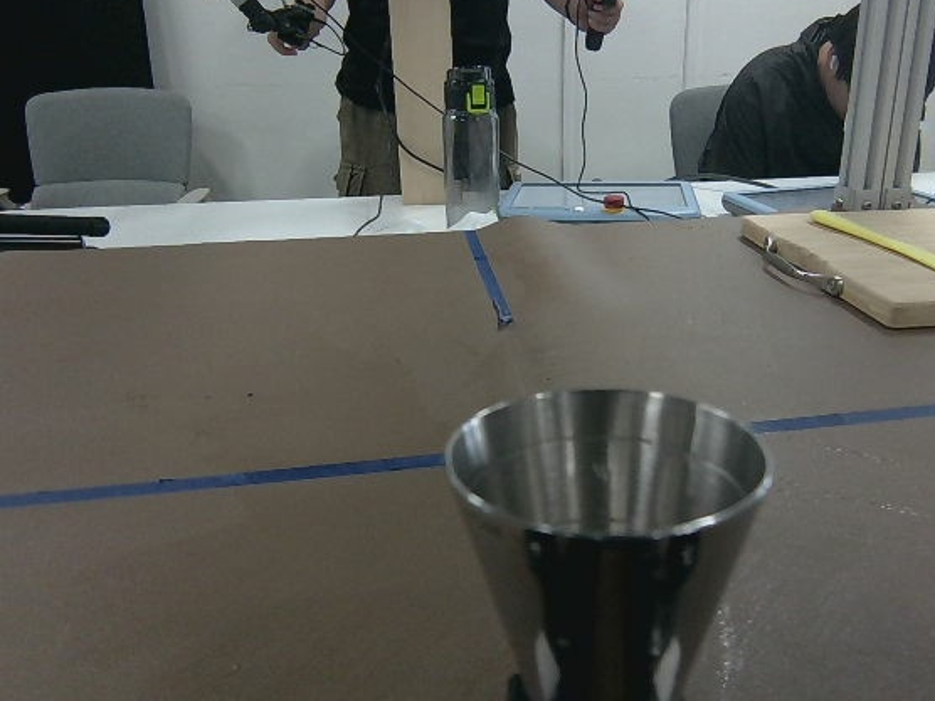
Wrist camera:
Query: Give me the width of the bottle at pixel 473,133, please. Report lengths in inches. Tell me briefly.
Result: That'd be about 2.6 inches.
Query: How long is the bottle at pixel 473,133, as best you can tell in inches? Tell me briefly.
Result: It's 6.8 inches long.
